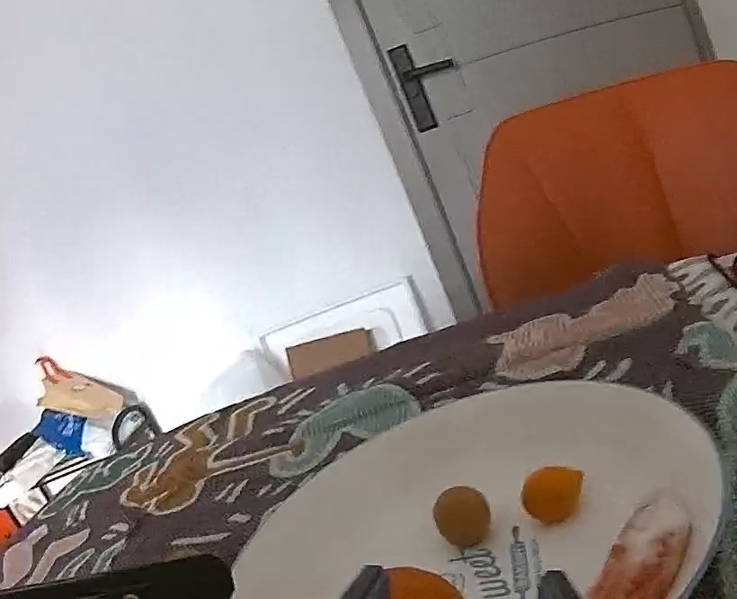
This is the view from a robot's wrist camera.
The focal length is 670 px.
- the surface at (106, 410) depth: 191.2 cm
- the surface at (586, 503) z-depth: 26.2 cm
- distant one of the surface at (269, 576), the surface at (172, 110): the surface at (172, 110)
- sensor-to-surface at (60, 263) distance: 198.6 cm
- the surface at (586, 503) to the surface at (723, 426) straight line: 7.6 cm
- the surface at (723, 426) z distance from camera: 27.1 cm
